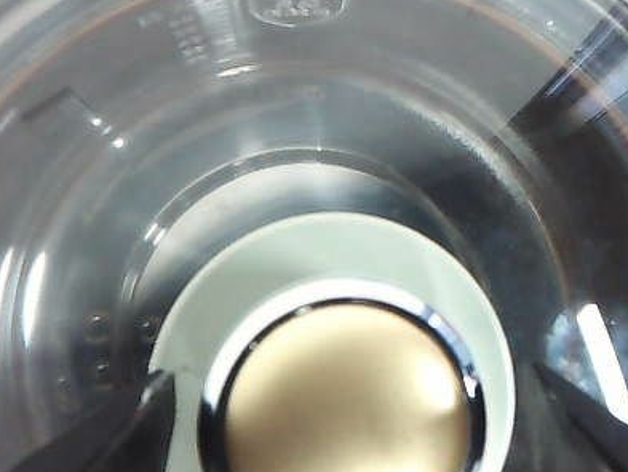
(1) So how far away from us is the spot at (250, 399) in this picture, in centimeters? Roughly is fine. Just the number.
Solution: 12
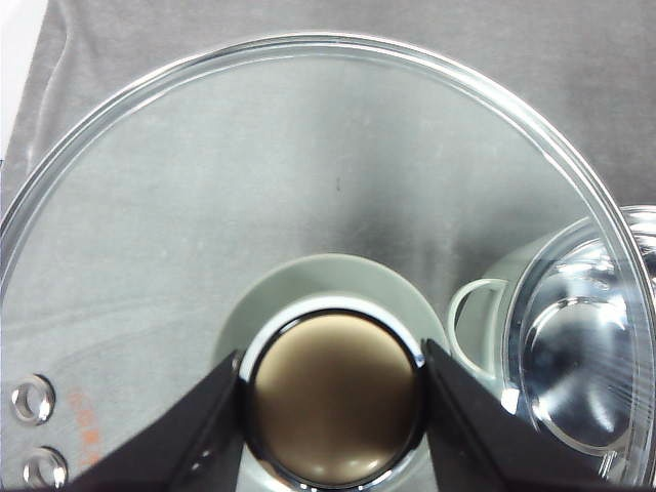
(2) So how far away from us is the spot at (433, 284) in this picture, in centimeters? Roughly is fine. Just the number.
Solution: 48
